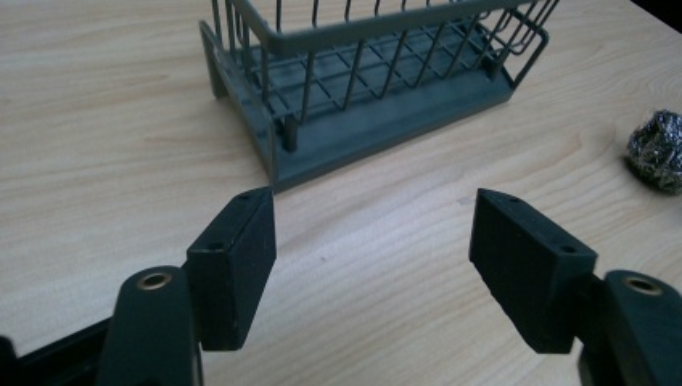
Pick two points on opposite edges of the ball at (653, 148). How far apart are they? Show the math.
True size: about 5.6 cm
Edges: (653, 113), (653, 185)
Size in the image = 185 - 113 = 72 px
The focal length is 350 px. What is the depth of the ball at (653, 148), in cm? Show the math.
Distance from the camera = focal length * true size / size in the image = 350 * 5.6 / 72 = 27.2 cm
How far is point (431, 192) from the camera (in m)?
0.24
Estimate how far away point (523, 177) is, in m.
0.26
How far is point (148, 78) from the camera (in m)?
0.25
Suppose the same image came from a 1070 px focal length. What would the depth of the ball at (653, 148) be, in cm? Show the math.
Distance from the camera = focal length * true size / size in the image = 1070 * 5.6 / 72 = 83.2 cm
